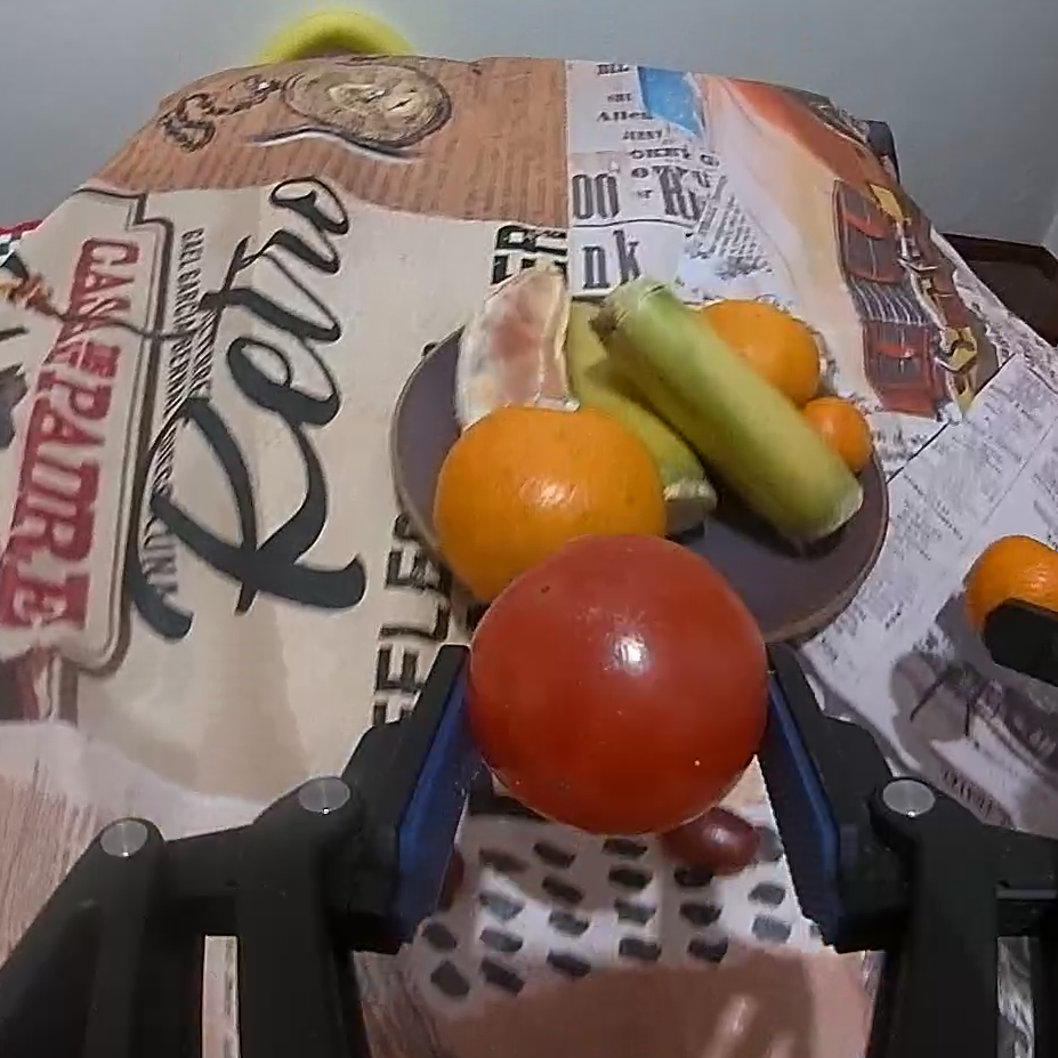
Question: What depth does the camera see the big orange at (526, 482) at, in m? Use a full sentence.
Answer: From the viewpoint of this photo, the big orange at (526, 482) is 0.181 metres away.

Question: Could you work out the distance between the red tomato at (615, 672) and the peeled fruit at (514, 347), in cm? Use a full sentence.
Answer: Measured in 3D, the distance from the red tomato at (615, 672) to the peeled fruit at (514, 347) is 18.9 centimetres.

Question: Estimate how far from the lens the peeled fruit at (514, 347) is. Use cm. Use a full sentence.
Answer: The estimated depth of the peeled fruit at (514, 347) from the camera is 26.5 centimetres.

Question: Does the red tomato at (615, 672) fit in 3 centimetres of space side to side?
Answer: no

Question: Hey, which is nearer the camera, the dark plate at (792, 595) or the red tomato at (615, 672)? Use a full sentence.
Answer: Between the dark plate at (792, 595) and the red tomato at (615, 672), the lens is nearest to the red tomato.

